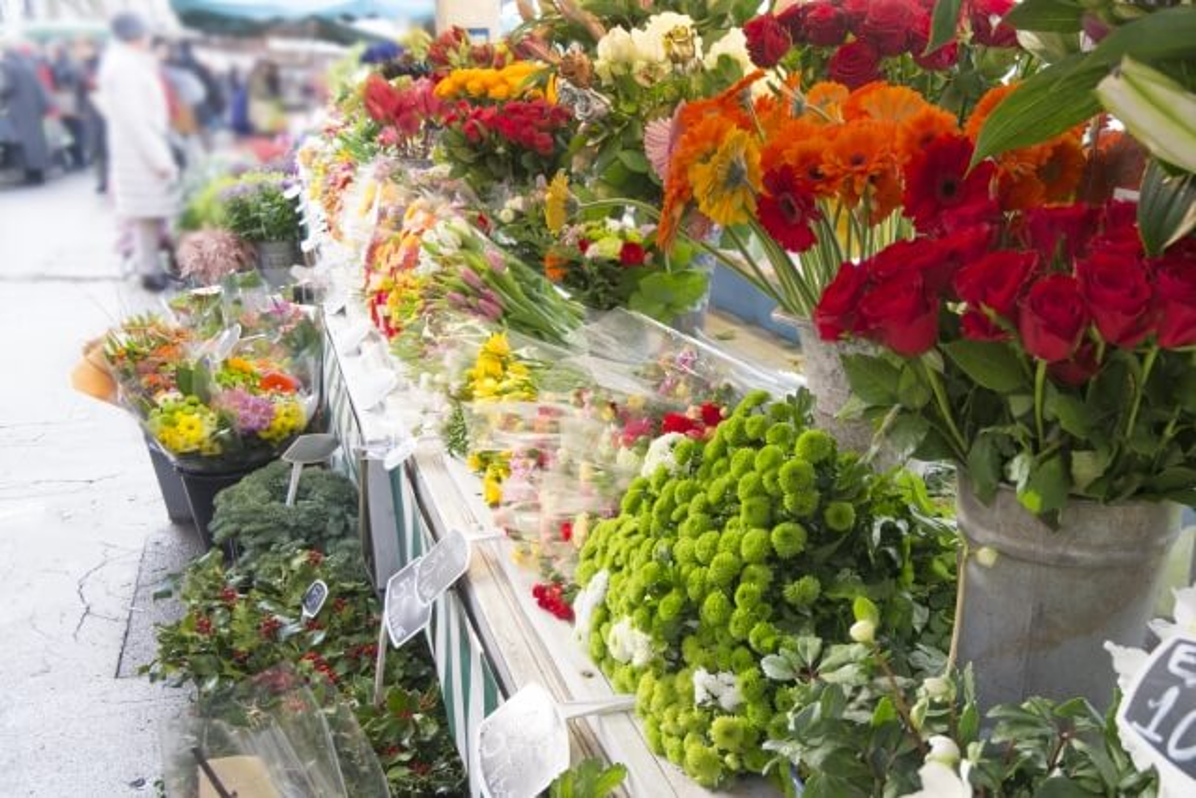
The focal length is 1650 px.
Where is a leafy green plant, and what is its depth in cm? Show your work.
Pixel: (288, 524)
Endpoints: (215, 514), (355, 511)
Size in pixels = √((355 − 215)² + (514 − 511)²) = 140 px
True size ≈ 28.6 cm
Depth = focal length × true size / size in pixels = 1650 × 28.6 / 140 = 337.1 cm
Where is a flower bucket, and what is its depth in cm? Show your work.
Pixel: (1056, 593)
Endpoints: (974, 668), (1168, 503)
Size in pixels = √((1168 − 974)² + (668 − 503)²) = 255 px
True size ≈ 22.8 cm
Depth = focal length × true size / size in pixels = 1650 × 22.8 / 255 = 147.5 cm
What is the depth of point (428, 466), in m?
2.627
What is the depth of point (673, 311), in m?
2.555
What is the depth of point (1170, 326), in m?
1.284
